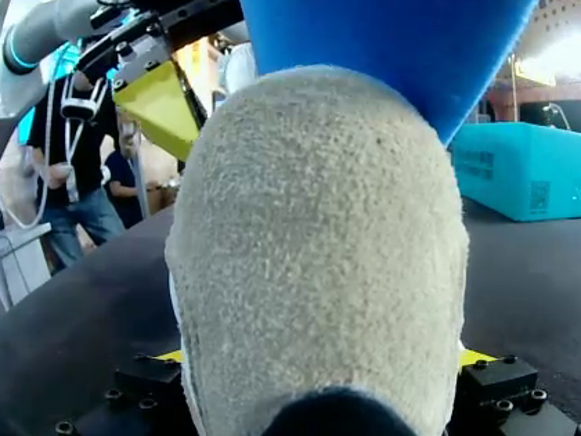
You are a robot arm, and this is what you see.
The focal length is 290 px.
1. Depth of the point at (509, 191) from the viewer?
Somewhere near 0.335 meters.
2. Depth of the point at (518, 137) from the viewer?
Somewhere near 0.300 meters.
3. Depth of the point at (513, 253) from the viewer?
Somewhere near 0.231 meters.
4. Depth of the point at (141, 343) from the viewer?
Somewhere near 0.169 meters.
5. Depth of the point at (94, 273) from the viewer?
Somewhere near 0.302 meters.
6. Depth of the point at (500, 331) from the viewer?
Somewhere near 0.136 meters.
